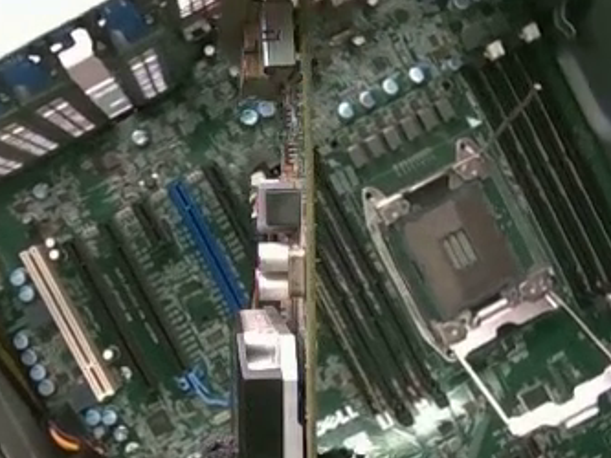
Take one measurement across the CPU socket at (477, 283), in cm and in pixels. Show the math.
Real size ~ 14.0 cm
Edge pixels: (413, 185), (570, 426)
Size in pixels = sqrt((570 - 413)**2 + (426 - 185)**2) = 288 px
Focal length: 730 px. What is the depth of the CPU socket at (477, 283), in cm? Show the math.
Distance = focal length * real size / size in pixels = 730 * 14.0 / 288 = 35.5 cm
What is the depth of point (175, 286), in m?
0.381
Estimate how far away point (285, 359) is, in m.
0.136
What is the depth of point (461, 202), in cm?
37.8
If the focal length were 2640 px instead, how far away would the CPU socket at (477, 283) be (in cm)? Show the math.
Distance = focal length * real size / size in pixels = 2640 * 14.0 / 288 = 128.3 cm
